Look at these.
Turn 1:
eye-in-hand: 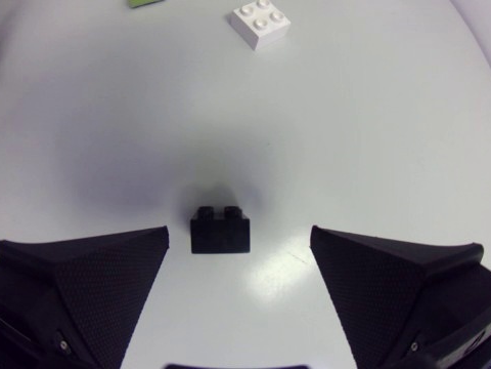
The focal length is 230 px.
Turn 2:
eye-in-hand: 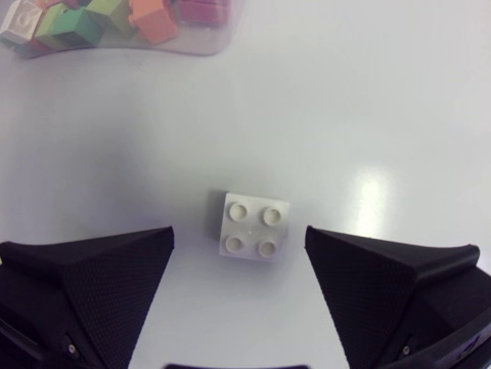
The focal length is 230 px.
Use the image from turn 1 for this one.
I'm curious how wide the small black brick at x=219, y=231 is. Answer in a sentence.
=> That'd be about 3.1 centimetres.
